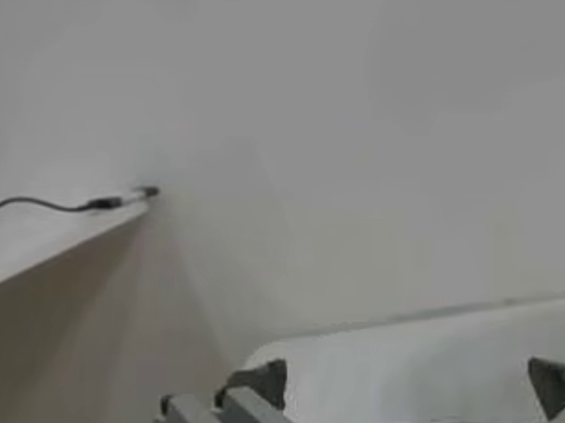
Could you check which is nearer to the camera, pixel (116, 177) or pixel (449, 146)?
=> Of pixel (116, 177) and pixel (449, 146), the shallower in depth is pixel (449, 146).
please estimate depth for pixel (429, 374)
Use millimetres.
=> Pixel (429, 374) sits 587 mm from the camera.
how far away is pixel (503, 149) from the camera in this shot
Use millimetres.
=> Looking through the camera, pixel (503, 149) is about 673 mm away.
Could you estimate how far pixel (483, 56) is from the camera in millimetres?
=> The camera is separated from pixel (483, 56) by 658 mm.
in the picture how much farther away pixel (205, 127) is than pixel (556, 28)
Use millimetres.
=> The depth gap between pixel (556, 28) and the farther pixel (205, 127) is 123 mm.
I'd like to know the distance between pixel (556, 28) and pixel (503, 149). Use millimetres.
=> The straight-line distance between pixel (556, 28) and pixel (503, 149) is 144 mm.
